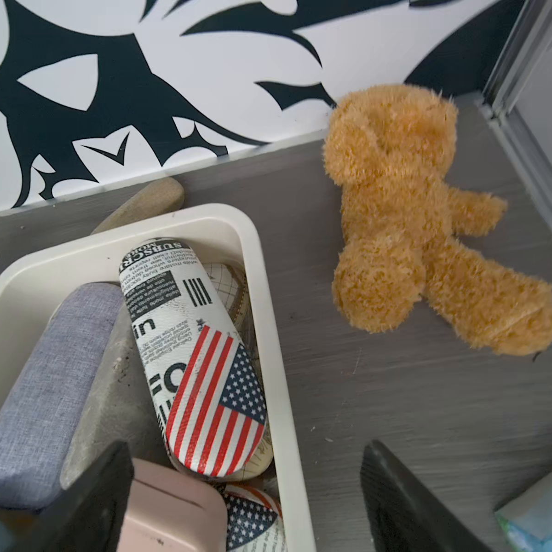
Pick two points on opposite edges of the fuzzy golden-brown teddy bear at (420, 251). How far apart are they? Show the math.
Real size ~ 27.7 cm
Edges: (340, 102), (471, 346)
Apparent size = sqrt((471 - 340)**2 + (346 - 102)**2) = 277 px
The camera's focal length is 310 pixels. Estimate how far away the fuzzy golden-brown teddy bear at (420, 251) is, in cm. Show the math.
Distance = focal length * real size / apparent size = 310 * 27.7 / 277 = 31.0 cm
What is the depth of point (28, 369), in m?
0.23
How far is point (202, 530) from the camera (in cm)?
14.4
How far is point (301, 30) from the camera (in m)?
0.38
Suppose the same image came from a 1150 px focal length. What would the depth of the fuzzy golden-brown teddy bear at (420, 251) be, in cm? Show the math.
Distance = focal length * real size / apparent size = 1150 * 27.7 / 277 = 115.0 cm
